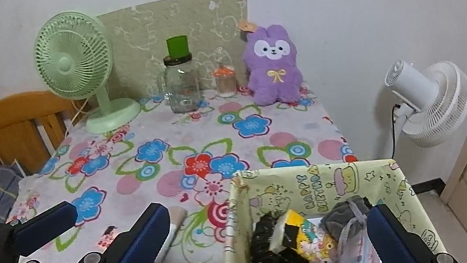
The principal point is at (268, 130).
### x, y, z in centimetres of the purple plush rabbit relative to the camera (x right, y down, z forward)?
[0.7, -20.7, 59.7]

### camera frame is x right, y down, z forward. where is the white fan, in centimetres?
[49.2, -12.1, 61.0]

